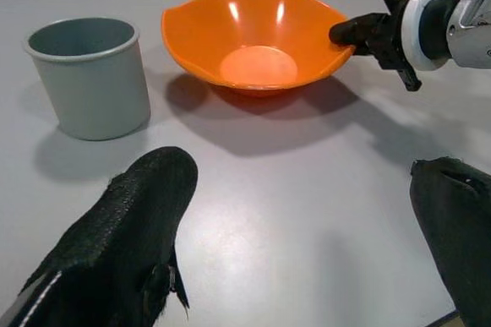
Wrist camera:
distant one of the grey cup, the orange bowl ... the orange bowl
